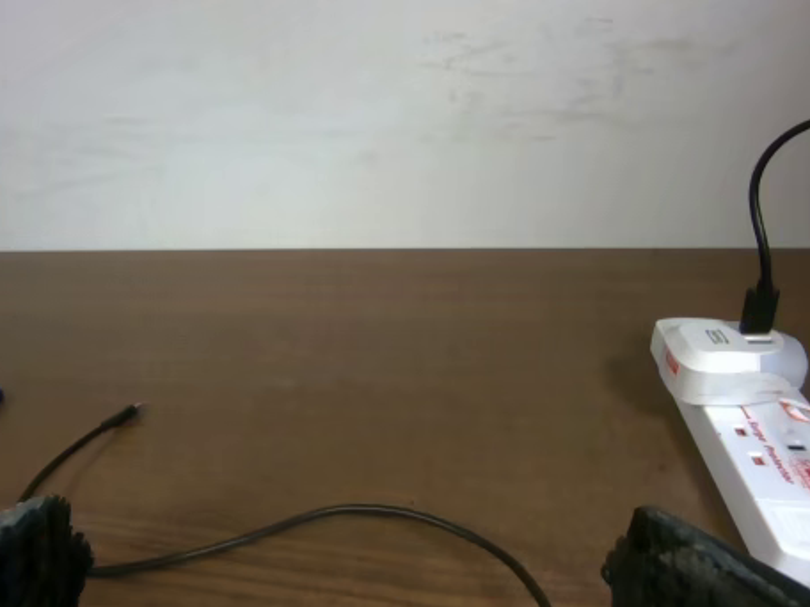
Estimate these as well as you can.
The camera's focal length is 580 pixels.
1. Is the white adapter near (809,504) beyond where the jaws end up after a 0.3 m advance along their pointing direction?
No
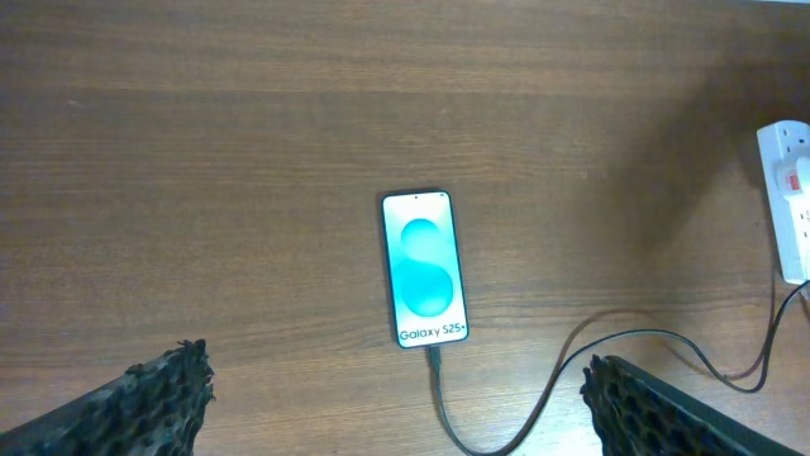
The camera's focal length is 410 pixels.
2. Is the phone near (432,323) beyond where the jaws end up after a 0.59 m advance along their pointing direction?
No
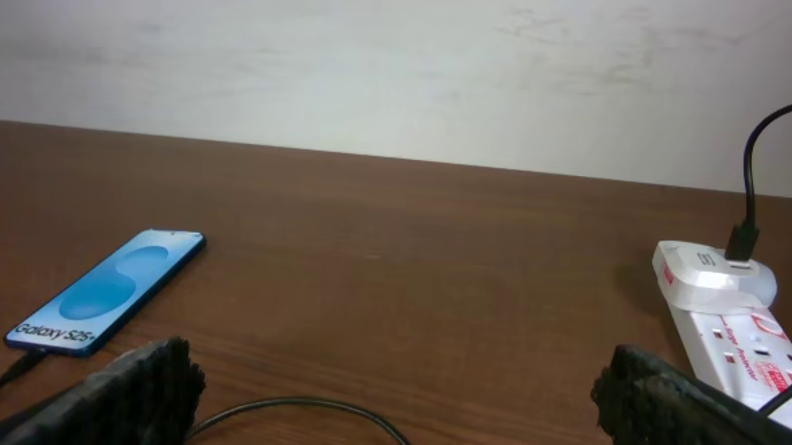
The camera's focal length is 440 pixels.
3. Is the phone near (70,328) beyond where the jaws end up after a 0.38 m advance along their pointing direction?
No
